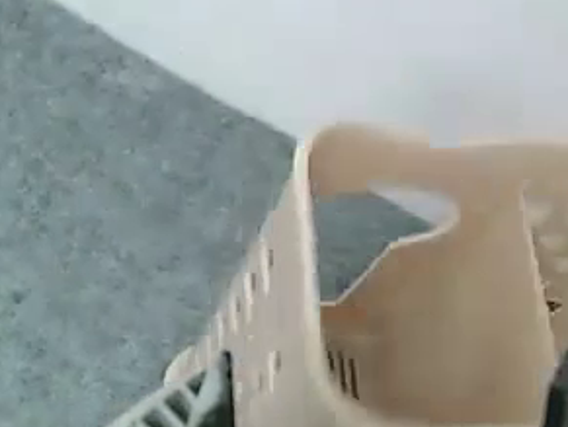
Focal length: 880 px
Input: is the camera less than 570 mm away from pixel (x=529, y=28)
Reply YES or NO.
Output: YES.
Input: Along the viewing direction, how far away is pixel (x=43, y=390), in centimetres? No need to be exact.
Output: 32 cm.
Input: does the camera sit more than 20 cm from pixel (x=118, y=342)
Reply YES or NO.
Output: YES.
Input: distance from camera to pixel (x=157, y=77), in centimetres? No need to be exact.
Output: 40 cm.
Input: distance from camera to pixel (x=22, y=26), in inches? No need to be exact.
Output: 16 in.
